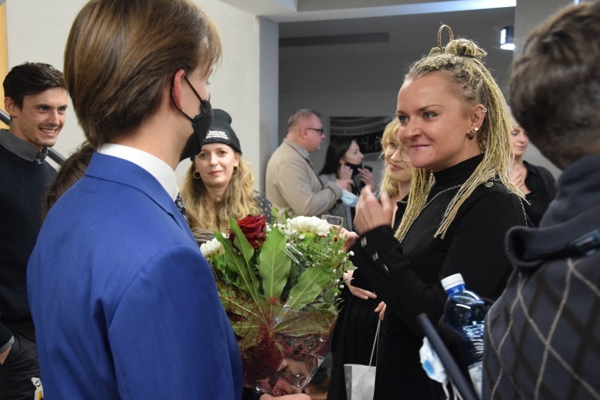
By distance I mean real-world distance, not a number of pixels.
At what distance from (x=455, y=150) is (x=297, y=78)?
8.65 m

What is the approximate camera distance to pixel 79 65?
100 cm

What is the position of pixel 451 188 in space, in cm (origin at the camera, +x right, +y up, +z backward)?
(44, 3, -173)

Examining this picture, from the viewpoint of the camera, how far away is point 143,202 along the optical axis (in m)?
0.95

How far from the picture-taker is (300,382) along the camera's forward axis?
4.41ft

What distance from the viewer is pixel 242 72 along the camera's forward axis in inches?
219

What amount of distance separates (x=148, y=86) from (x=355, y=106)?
9.06m

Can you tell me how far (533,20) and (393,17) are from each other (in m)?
3.15

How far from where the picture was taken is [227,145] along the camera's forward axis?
131 inches

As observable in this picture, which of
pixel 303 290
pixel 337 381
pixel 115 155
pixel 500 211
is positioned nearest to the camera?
pixel 115 155

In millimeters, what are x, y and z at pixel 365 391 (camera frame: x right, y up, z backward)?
(194, -565, -1756)

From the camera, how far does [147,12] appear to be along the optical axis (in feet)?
3.27

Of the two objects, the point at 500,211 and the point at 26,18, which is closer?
the point at 500,211

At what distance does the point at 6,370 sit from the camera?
7.60 ft

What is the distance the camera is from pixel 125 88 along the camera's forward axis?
0.97 m

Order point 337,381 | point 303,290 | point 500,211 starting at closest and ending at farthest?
point 303,290 < point 500,211 < point 337,381

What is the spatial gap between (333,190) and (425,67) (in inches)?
134

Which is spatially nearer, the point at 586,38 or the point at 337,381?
the point at 586,38

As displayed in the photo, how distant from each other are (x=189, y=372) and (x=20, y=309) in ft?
5.75

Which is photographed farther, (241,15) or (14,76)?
(241,15)

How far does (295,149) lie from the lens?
5168 mm

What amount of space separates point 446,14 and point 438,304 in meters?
6.19

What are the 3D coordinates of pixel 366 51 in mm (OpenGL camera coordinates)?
(1032, 2305, -9242)
